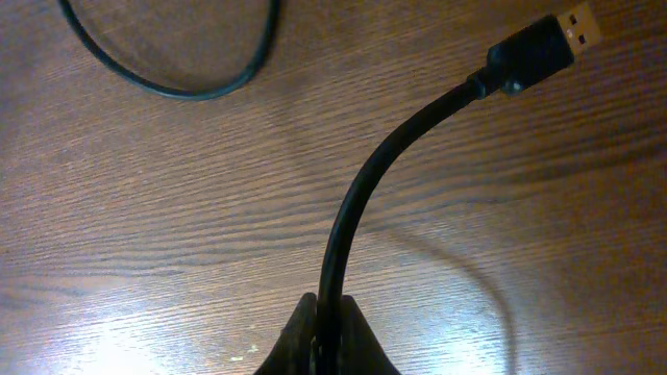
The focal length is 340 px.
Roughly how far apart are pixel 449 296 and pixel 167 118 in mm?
192

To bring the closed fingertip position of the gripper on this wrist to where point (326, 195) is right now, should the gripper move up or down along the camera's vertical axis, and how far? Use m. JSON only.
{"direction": "up", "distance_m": 0.030}

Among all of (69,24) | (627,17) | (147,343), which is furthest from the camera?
(147,343)

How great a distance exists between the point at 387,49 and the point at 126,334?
24.5 cm

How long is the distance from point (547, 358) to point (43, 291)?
0.32 m

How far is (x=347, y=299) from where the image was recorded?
0.09 m

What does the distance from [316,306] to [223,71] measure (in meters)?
0.15

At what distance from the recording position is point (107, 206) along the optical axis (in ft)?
0.70

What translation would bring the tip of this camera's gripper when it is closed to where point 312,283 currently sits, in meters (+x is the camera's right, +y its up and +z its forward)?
(-0.011, -0.023, 0.105)

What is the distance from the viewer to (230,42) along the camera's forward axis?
0.611ft

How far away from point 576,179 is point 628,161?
24mm

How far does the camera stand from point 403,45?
6.80 inches

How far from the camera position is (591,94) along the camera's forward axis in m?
0.16

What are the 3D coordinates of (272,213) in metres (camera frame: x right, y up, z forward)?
(-0.034, -0.016, 0.197)

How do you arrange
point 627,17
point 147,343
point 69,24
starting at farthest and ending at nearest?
point 147,343 → point 69,24 → point 627,17

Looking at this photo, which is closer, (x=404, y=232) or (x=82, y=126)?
(x=404, y=232)

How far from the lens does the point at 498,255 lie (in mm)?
181

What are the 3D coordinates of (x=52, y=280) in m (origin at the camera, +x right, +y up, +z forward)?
(-0.190, -0.065, 0.229)

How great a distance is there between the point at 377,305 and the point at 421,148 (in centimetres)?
9.3

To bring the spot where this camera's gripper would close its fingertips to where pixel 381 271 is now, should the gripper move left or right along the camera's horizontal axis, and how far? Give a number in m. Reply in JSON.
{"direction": "right", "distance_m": 0.029}

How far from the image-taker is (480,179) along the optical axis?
17.7cm

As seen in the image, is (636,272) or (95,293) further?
(95,293)

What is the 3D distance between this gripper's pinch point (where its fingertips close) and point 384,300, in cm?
10.9

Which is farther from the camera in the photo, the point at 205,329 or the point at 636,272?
the point at 205,329

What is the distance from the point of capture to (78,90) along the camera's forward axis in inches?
8.08

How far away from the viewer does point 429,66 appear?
172 mm

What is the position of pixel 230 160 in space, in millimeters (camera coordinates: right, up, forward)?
(-58, 15, 197)
